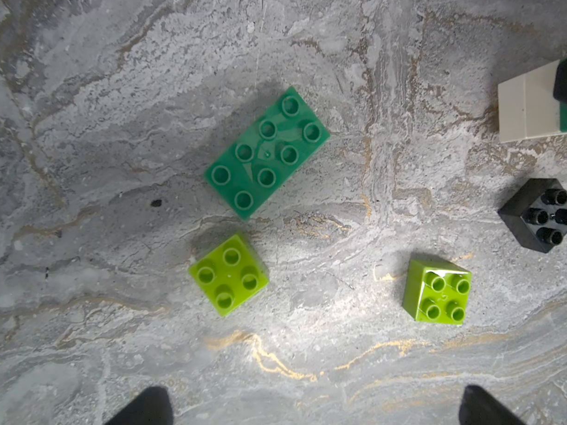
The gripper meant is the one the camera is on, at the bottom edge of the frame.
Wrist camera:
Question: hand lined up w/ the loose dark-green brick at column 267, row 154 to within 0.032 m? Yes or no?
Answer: No.

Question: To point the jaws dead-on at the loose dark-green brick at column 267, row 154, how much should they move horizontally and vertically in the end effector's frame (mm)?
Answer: Left by 25 mm; up by 49 mm.

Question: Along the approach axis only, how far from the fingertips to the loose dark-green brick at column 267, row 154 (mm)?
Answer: 95 mm.

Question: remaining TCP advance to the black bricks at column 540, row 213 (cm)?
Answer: 10.6 cm.

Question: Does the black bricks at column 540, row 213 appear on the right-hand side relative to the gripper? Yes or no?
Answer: Yes.

